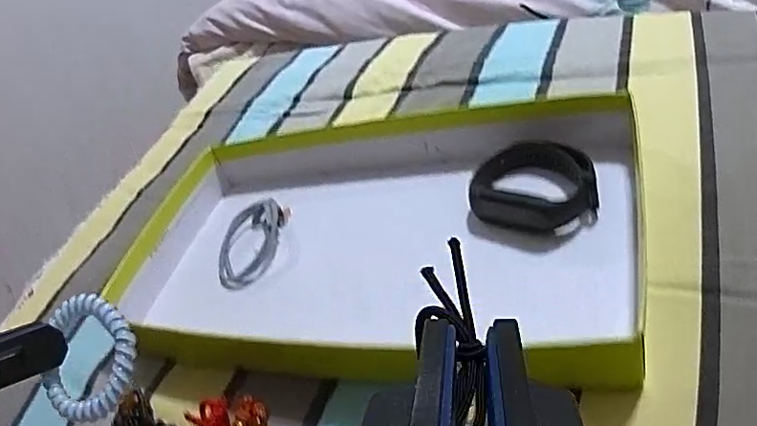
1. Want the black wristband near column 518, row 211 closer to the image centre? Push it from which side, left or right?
right
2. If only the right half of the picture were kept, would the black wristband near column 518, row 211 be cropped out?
no
